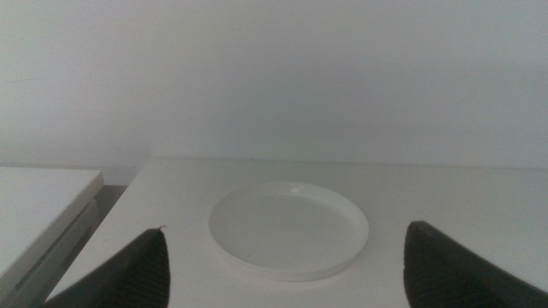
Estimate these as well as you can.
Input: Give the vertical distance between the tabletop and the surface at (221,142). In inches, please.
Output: 1.5
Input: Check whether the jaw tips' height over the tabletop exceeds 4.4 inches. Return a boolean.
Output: True.
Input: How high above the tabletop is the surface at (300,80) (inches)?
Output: 5.7
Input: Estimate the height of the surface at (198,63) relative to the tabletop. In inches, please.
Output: 6.6
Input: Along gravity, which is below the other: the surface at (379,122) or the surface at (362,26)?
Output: surface at (379,122)
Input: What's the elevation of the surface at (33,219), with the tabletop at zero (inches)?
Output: 0.0
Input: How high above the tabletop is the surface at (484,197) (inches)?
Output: 0.0
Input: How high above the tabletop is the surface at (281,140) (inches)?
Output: 1.7
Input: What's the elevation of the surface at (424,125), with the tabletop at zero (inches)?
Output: 2.9
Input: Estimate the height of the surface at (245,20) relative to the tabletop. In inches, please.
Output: 9.1
